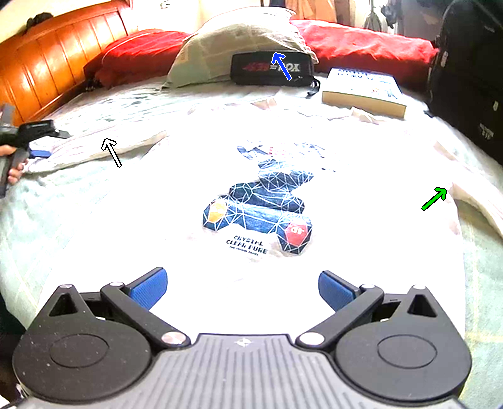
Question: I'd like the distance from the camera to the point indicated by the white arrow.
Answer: 16 inches

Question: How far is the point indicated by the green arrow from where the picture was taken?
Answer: 8 inches

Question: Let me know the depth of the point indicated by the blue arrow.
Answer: 19 inches

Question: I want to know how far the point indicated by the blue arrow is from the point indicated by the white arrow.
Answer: 18 inches

